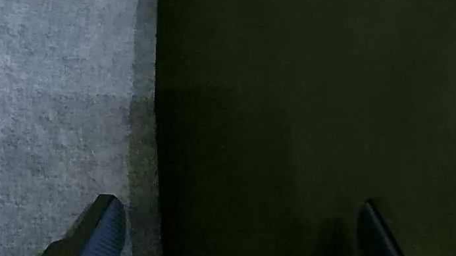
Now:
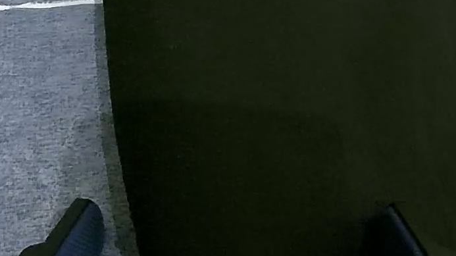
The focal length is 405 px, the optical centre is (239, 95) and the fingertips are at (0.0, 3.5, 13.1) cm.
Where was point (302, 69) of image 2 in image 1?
[324, 91]
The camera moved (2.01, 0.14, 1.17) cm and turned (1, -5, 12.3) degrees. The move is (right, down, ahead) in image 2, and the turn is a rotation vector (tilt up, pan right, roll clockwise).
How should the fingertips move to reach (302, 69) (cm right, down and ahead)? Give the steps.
Match in image 1: (324, 91)
Lens distortion: small
With the camera's turn undone = (324, 91) rotated by (-1, 5, -12.3) degrees = (359, 76)
Parallax in x = 359 - 302 = 57 px
Pixels from centre = 359 - 239 = 120 px
Depth = (focal length × move right - pixels from centre × move ahead) / parallax = (405 × 2.01 - 120 × 1.17) / 57 = (814.05 - 140.4) / 57 = 673.65 / 57 = 11.8 cm
Right of the camera = (x - centre x) × depth / focal length = (302 - 239) × 11.8 / 405 = 1.8 cm
Down from the camera = (y - centre y) × depth / focal length = (69 - 95) × 11.8 / 405 = -0.8 cm
From the fingertips = (right, down, depth) - fingertips = (1.8, -0.8, 11.8) - (0.0, 3.5, 13.1) = (1.8, -4.3, -1.3) cm
Between the fingers? no
